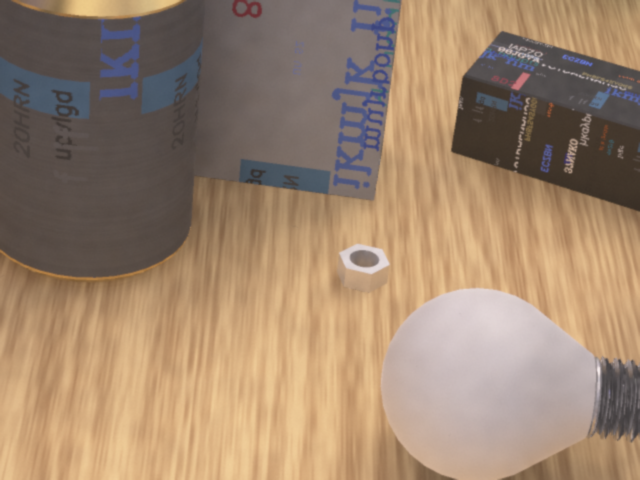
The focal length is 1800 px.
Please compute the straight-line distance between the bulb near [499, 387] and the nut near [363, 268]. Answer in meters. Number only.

0.120

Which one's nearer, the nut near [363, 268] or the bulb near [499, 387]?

bulb

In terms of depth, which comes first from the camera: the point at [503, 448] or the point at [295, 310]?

point at [503, 448]

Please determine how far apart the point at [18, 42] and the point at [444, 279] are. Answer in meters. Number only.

0.176

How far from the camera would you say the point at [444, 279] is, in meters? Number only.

0.646

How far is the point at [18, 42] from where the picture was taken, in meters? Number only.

0.574

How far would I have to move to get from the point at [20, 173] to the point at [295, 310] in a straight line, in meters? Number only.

0.105

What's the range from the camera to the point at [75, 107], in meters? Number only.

0.580

